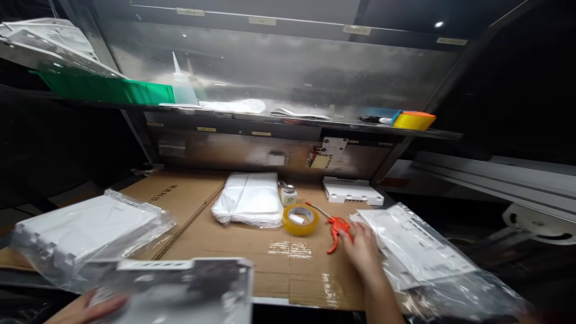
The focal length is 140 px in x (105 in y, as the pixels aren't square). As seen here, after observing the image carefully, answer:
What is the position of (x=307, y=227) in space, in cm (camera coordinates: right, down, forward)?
(6.8, 26.2, 43.5)

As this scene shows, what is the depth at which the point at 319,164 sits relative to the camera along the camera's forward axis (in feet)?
2.170

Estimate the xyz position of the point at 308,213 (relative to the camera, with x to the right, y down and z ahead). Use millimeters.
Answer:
(76, 224, 477)

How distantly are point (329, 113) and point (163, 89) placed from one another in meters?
0.557

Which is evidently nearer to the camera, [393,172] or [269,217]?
[269,217]

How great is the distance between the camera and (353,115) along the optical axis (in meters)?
0.535

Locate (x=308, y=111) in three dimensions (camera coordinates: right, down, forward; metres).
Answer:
(0.085, -0.259, 0.530)

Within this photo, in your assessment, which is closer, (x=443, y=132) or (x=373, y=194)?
(x=443, y=132)

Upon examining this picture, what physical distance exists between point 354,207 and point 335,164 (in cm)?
25.1

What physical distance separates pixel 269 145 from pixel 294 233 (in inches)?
27.02

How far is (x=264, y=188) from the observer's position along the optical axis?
56.2 centimetres

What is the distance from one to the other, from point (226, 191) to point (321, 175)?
1.483ft

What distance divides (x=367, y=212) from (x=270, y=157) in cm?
45.5

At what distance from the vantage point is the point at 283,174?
2.358ft

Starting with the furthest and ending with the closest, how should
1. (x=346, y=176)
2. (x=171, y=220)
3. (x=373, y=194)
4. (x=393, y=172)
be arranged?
(x=393, y=172) > (x=346, y=176) > (x=373, y=194) > (x=171, y=220)

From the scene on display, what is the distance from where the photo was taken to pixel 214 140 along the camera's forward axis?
93.1 cm

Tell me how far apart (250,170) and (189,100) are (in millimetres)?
447

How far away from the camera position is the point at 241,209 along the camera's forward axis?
44.9cm

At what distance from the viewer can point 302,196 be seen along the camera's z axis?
0.600 meters

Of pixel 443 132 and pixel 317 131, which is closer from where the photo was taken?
pixel 443 132

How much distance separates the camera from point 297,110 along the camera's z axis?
522 mm

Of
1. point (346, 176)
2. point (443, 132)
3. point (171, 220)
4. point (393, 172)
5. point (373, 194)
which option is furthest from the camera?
point (393, 172)

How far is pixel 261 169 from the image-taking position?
735 millimetres
